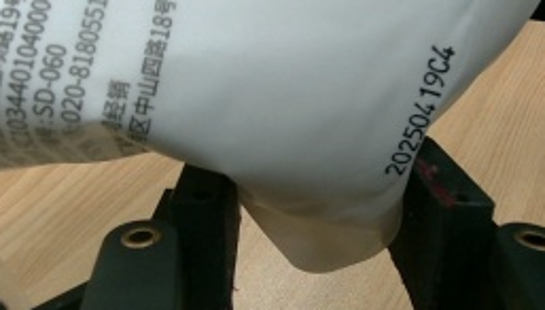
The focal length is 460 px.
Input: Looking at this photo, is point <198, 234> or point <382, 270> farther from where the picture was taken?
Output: point <382, 270>
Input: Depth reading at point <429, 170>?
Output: 3.2 inches
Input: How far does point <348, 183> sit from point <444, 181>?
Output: 0.8 inches
